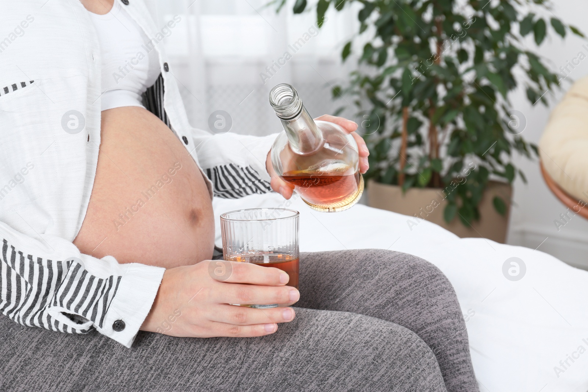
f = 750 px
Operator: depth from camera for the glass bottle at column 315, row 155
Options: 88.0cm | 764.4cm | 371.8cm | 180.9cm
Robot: 88.0cm
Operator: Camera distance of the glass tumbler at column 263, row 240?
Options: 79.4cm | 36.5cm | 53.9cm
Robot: 79.4cm
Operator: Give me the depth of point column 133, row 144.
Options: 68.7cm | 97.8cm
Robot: 97.8cm
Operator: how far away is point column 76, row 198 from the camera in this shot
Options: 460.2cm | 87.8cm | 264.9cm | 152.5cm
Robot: 87.8cm
